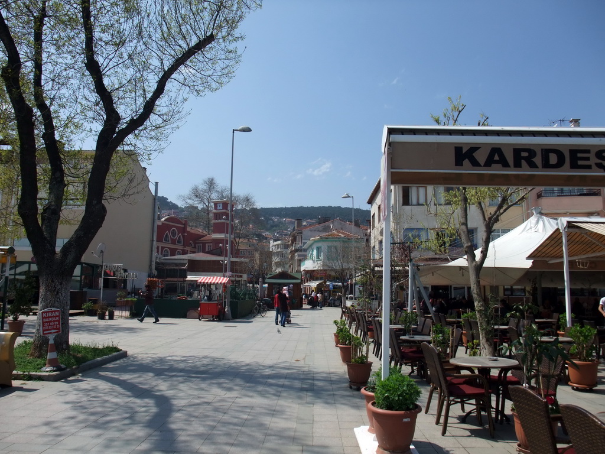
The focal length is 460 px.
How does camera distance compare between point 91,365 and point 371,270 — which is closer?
point 91,365

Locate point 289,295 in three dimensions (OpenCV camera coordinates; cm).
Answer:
(-110, 569, 3778)

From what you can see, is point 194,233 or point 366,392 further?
point 194,233

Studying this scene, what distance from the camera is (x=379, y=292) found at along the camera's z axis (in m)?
20.7

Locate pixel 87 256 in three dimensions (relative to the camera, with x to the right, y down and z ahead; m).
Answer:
(-16.22, 2.20, 34.44)

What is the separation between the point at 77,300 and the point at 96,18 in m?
20.5

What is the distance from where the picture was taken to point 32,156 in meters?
9.73

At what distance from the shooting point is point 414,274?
1327 cm

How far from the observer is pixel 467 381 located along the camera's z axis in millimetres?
6148

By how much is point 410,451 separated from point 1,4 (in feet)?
36.3

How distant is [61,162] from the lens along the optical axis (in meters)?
10.4

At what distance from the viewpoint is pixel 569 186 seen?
5.45 metres

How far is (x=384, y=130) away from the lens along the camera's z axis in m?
5.20

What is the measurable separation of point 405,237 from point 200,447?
76.1ft

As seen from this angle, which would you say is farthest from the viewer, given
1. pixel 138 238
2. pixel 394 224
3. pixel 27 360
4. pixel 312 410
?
pixel 138 238

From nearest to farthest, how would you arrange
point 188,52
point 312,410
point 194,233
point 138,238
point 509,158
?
point 509,158 → point 312,410 → point 188,52 → point 138,238 → point 194,233

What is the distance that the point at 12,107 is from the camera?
11.1 m

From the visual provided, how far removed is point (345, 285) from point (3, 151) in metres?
35.6

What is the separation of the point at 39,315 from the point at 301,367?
5448mm

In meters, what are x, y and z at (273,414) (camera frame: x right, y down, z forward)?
(-0.39, 2.56, 6.23)

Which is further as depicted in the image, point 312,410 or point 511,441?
point 312,410

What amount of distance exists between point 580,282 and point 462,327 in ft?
20.1

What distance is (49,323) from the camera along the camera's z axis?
8.55m
